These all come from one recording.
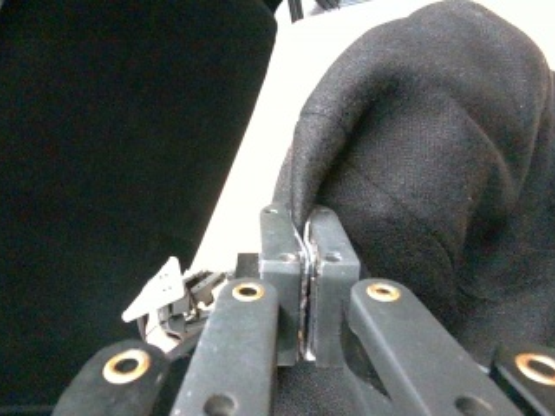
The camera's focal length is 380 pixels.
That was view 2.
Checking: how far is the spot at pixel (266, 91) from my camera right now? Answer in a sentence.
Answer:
That's 70.0 cm.
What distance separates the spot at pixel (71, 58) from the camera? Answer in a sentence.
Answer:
The depth is 104.1 cm.
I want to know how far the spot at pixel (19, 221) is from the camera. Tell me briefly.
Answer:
Close to 107.0 cm.
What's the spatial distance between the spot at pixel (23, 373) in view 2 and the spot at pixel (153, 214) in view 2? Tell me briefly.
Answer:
Roughly 68.0 cm in a straight line.
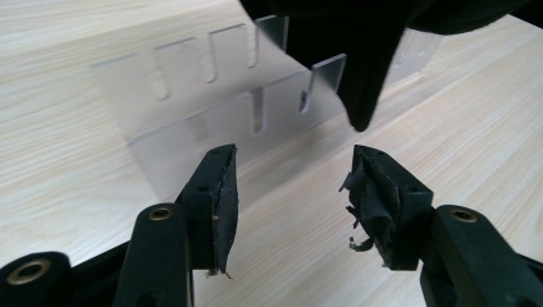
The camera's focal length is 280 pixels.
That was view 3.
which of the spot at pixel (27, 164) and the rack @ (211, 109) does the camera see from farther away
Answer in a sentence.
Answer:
The spot at pixel (27, 164) lies farther out.
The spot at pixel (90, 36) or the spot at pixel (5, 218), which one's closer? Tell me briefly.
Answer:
The spot at pixel (5, 218), I think.
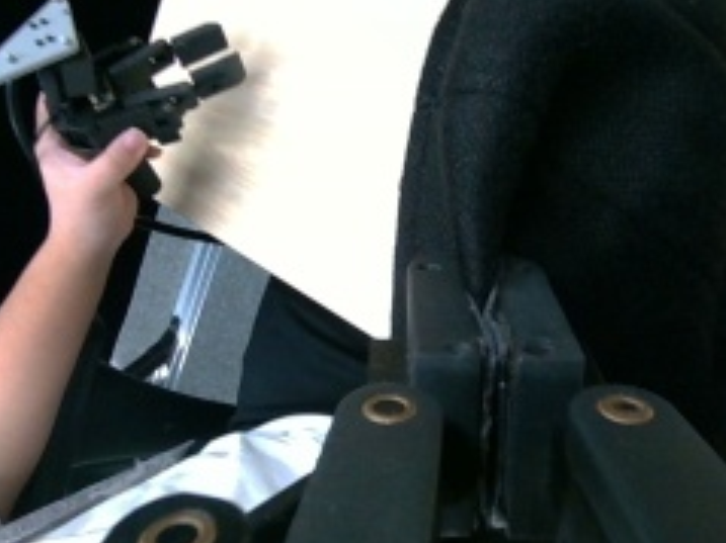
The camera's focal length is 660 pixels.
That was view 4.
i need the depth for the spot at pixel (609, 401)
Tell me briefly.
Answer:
7.1 cm.
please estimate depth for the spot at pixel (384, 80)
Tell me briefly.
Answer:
Approximately 44.4 cm.
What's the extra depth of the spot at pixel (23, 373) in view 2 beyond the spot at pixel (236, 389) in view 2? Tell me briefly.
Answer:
116.6 cm.
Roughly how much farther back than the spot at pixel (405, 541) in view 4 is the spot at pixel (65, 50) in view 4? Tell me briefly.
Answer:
38.3 cm more distance.
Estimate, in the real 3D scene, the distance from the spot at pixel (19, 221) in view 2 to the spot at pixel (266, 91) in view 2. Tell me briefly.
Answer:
Estimated: 86.3 cm.
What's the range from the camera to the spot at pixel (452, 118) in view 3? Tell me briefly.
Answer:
26.1 cm.
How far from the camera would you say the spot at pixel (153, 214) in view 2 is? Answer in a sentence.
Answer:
The spot at pixel (153, 214) in view 2 sits about 136.0 cm away.
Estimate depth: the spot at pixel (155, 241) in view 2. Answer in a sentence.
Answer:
I'd say 139.9 cm.
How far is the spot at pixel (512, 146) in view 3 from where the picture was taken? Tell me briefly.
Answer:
24.5 cm, roughly.
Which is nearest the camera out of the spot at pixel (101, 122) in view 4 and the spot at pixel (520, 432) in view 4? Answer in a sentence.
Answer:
The spot at pixel (520, 432) in view 4 is the nearer one.
